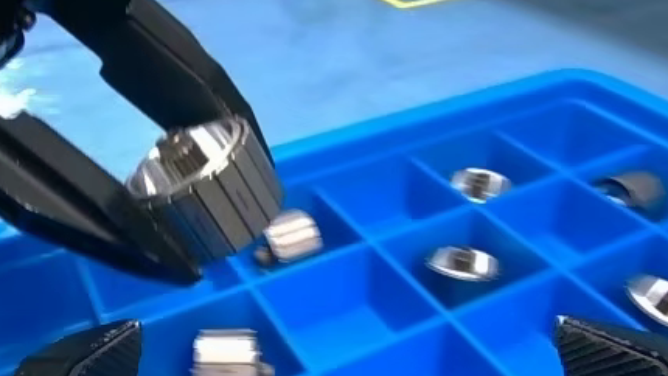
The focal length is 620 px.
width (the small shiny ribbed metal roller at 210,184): 3 cm
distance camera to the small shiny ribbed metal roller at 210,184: 14 cm
